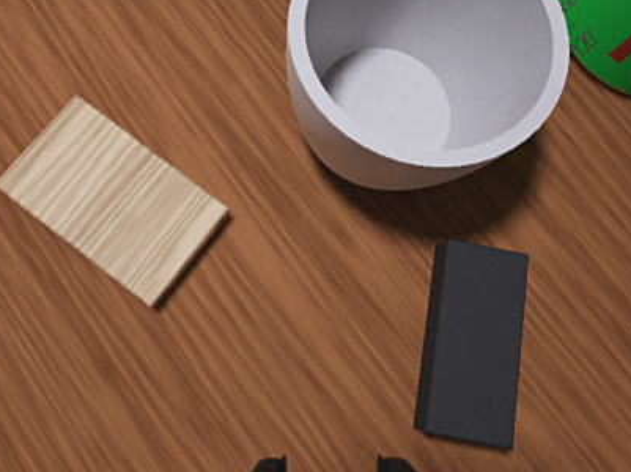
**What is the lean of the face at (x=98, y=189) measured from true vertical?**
90°

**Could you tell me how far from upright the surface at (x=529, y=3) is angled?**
2°

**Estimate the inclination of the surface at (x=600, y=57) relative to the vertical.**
0°

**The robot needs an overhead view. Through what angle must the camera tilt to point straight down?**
14°

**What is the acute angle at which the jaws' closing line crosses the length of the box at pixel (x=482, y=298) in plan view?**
79°

